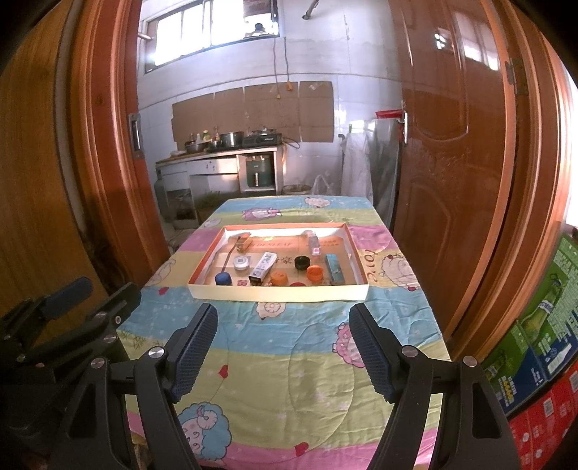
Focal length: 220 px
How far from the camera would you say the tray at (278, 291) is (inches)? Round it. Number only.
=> 13
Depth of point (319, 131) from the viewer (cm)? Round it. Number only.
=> 201
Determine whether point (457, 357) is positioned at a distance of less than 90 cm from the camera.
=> yes
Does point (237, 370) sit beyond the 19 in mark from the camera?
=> no
